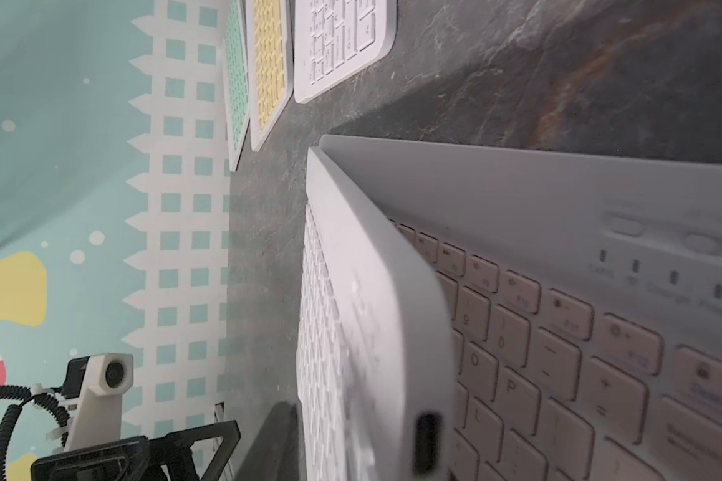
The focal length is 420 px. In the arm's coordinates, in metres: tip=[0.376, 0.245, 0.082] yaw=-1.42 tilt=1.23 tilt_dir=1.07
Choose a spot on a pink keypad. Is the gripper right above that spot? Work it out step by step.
Pink keypad: pixel (598, 384)
Spot straight below the gripper: (557, 399)
Offset right in the picture ≈ 0.014 m
Offset up in the picture ≈ 0.007 m
Picture right, in the arm's axes = (cos(yaw), sin(yaw)) = (cos(-1.42), sin(-1.42)) = (0.150, -0.989)
Picture up, in the arm's axes = (-sin(yaw), cos(yaw)) = (0.989, 0.150)
Move = offset right × picture right + offset up × picture up = 0.014 × (0.150, -0.989) + 0.007 × (0.989, 0.150) = (0.009, -0.013) m
Goal = tip + move = (0.376, 0.245) + (0.009, -0.013) = (0.385, 0.232) m
Distance to move = √(0.009² + (-0.013)²) = 0.016 m
Lined up (within 0.02 m)? 0.016 < 0.02, so yes
